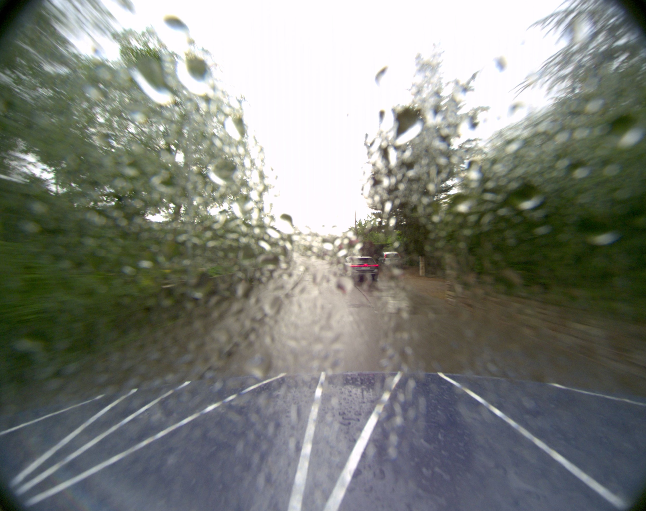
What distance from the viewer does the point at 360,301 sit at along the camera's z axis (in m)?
8.35

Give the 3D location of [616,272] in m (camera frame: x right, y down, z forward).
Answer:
(3.56, 0.18, 2.76)

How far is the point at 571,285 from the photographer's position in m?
3.32

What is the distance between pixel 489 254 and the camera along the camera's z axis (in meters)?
4.73

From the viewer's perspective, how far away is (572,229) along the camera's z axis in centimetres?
310

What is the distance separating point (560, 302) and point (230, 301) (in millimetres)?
8121

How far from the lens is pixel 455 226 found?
5456mm

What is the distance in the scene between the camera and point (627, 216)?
7.61 feet

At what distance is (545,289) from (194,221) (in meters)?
32.9

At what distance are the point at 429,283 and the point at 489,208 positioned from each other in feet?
28.8

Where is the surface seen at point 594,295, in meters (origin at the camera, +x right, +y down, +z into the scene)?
(3.66, 0.50, 3.07)

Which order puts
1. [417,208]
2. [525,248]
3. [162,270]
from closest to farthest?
[525,248], [162,270], [417,208]

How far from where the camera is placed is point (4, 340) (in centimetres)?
237

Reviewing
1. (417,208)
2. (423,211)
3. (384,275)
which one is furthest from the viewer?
(384,275)

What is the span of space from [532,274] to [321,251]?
52.0 metres

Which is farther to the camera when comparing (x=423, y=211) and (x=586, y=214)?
(x=423, y=211)

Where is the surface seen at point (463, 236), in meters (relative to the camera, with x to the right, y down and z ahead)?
(3.46, -0.54, 5.63)

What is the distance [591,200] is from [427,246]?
12008mm

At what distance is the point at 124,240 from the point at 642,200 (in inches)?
802

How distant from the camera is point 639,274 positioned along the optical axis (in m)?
2.48

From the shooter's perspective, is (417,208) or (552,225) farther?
(417,208)

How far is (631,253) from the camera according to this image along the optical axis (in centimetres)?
264

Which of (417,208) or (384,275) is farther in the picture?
(384,275)
